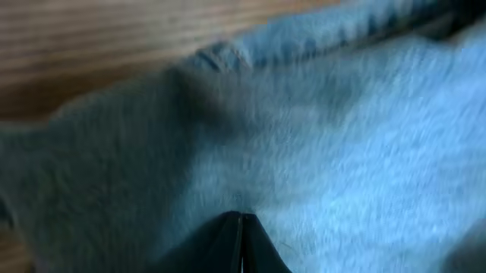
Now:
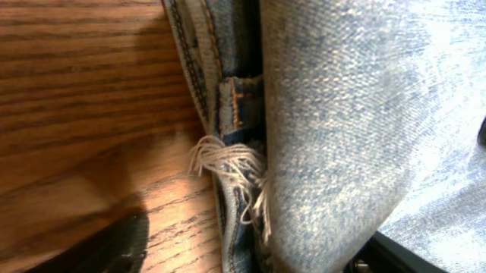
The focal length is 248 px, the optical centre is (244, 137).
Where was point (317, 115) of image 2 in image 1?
out of view
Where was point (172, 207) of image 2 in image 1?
out of view
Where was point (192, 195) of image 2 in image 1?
out of view
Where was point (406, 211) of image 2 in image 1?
out of view
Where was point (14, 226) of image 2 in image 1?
out of view
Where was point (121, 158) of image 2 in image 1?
out of view
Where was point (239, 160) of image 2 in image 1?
out of view
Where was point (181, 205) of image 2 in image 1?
out of view
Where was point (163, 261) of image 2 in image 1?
out of view
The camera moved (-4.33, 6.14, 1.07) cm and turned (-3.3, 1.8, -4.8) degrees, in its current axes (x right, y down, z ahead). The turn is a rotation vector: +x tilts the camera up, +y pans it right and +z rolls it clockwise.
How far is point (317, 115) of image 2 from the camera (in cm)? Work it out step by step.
Match in image 1: out of view, so can't triangulate
Depth ≈ 6.2 cm
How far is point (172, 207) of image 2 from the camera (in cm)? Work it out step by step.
Match in image 1: out of view, so can't triangulate
Depth ≈ 9.8 cm
